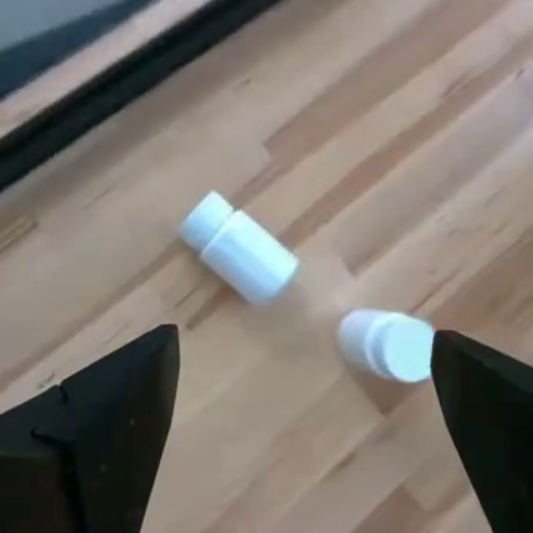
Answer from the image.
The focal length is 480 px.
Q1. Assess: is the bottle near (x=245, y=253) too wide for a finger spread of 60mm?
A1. no

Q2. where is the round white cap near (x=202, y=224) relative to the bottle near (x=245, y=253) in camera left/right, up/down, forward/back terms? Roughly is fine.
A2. 25mm left / 17mm up / 3mm back

